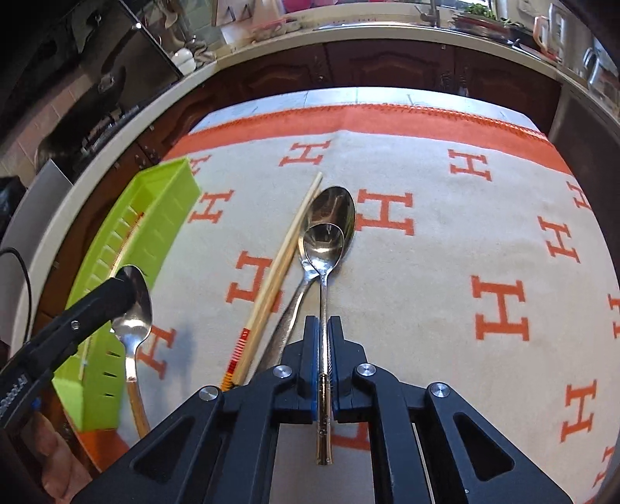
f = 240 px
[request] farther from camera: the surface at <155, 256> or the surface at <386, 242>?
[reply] the surface at <155, 256>
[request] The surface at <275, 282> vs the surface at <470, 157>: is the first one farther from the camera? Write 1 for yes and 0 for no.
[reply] 0
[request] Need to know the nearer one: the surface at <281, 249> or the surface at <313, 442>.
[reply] the surface at <313, 442>
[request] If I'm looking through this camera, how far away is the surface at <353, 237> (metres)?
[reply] 0.172 meters
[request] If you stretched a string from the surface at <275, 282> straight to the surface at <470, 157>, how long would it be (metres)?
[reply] 0.230 meters
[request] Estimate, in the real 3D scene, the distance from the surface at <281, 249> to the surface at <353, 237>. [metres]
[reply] 0.054 meters
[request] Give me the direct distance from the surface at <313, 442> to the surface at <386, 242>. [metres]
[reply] 0.141 meters
